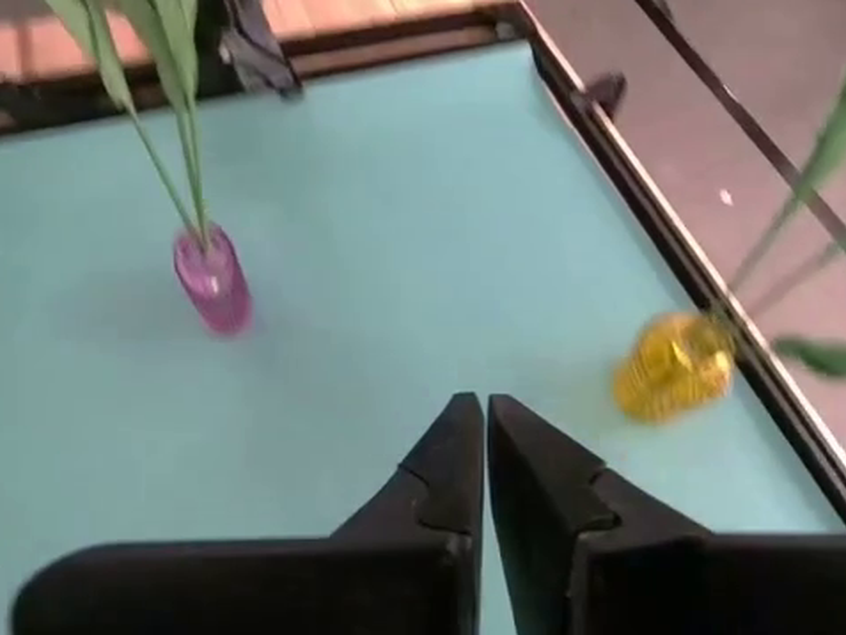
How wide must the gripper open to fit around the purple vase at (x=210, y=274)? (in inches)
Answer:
roughly 1.7 inches
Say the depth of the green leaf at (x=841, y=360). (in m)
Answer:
roughly 0.268 metres
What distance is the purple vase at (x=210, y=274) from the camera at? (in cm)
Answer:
roughly 42.2 centimetres
